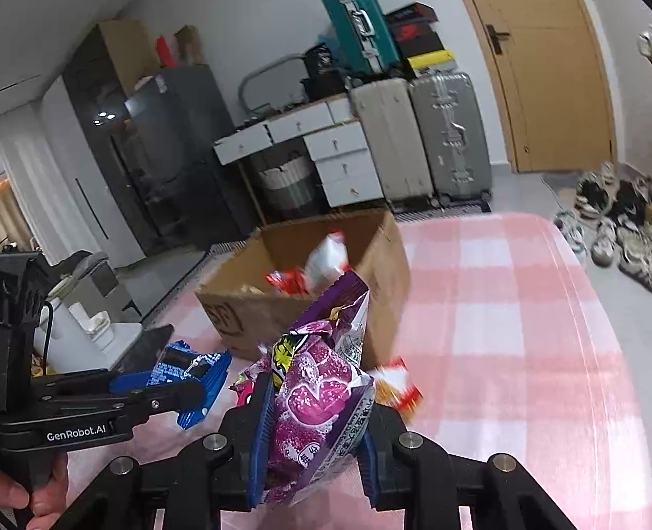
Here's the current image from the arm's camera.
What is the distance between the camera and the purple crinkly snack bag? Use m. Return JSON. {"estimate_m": 0.09}
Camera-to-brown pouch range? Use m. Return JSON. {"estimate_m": null}
